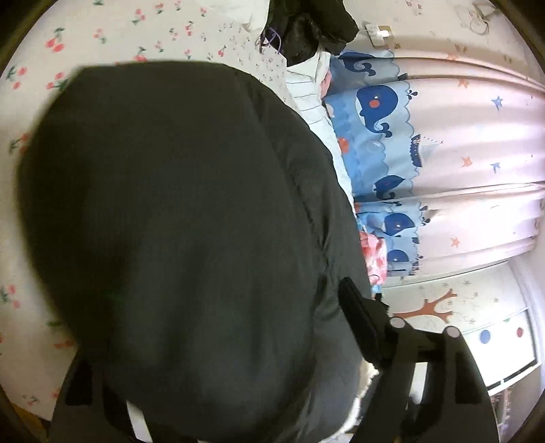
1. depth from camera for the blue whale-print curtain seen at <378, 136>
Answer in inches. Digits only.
35.8
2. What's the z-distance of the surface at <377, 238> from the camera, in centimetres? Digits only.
116.0
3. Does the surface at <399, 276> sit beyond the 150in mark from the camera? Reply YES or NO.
NO
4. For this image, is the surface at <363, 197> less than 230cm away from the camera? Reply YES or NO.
YES
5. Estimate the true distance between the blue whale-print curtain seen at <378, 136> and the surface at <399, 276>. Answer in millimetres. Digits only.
1338
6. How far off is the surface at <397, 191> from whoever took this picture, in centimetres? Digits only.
111.2
